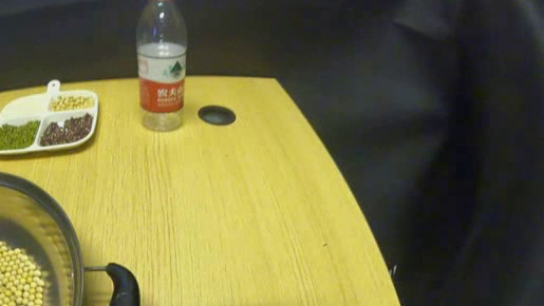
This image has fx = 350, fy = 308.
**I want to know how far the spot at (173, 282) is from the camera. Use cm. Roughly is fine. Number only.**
25

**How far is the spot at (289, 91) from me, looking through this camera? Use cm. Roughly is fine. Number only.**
64

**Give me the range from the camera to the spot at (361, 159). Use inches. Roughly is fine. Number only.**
28

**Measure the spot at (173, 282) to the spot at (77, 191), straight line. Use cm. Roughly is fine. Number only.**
16

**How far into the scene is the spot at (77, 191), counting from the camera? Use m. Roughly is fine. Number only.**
0.31

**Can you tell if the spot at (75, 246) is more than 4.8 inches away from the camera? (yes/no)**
yes

